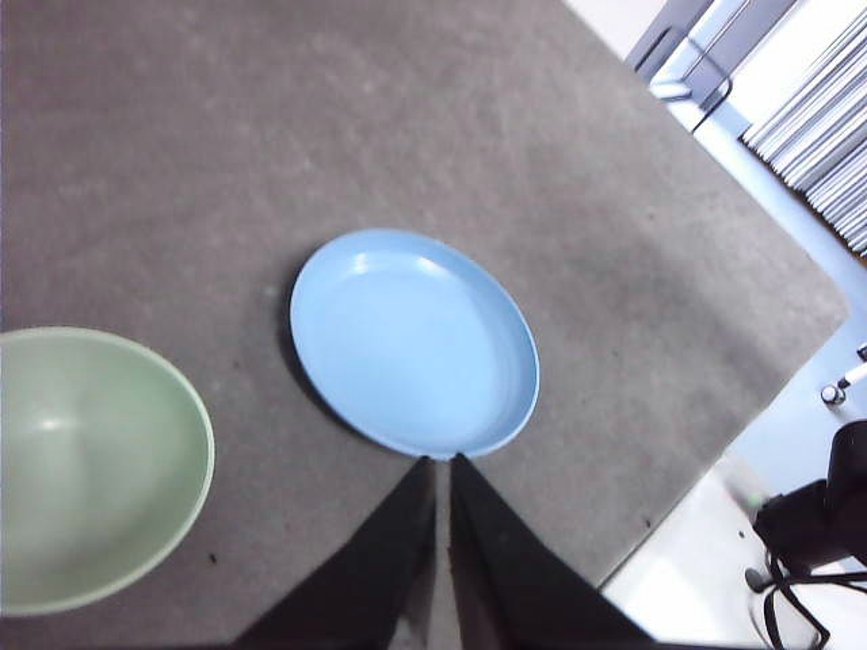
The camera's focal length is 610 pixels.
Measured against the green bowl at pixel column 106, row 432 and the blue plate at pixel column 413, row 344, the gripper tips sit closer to the green bowl.
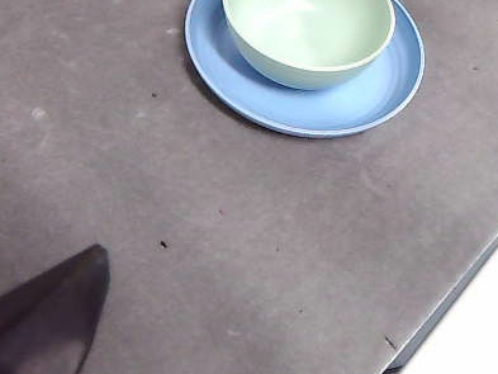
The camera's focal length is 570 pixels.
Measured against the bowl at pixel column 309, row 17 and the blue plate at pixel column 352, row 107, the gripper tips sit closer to the blue plate.
